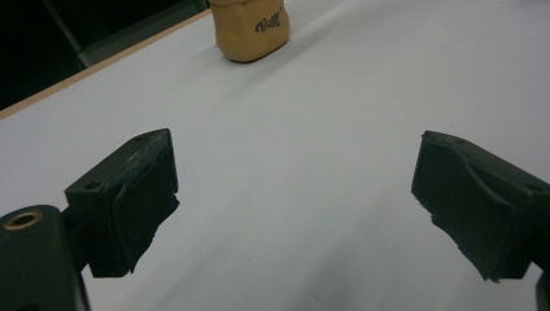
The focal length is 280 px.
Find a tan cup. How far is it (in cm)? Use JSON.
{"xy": [251, 21], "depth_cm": 27.7}
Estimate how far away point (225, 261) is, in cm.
14.7
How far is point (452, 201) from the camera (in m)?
0.080
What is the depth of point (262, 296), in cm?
13.1
